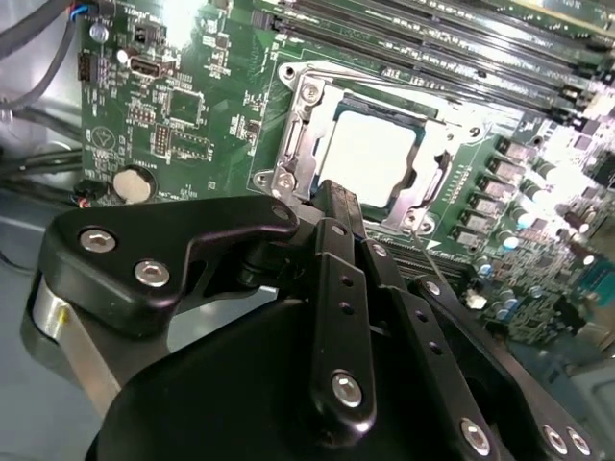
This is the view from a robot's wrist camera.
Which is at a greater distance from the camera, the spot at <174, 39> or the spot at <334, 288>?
spot at <174, 39>
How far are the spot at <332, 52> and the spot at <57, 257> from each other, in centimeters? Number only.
14.6
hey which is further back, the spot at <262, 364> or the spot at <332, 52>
spot at <332, 52>
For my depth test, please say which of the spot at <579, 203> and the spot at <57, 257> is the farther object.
spot at <579, 203>
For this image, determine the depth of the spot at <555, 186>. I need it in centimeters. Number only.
19.9
